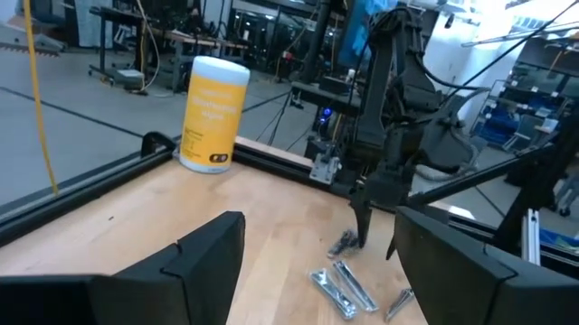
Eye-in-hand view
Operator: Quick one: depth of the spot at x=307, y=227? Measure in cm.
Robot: ~50.4cm.
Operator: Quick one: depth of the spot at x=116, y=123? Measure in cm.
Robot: ~287.9cm.
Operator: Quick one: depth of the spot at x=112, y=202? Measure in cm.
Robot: ~42.9cm.
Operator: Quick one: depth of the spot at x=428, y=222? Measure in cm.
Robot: ~9.0cm.
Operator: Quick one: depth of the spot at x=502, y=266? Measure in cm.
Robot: ~6.3cm.
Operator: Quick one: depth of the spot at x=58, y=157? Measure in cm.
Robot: ~207.0cm.
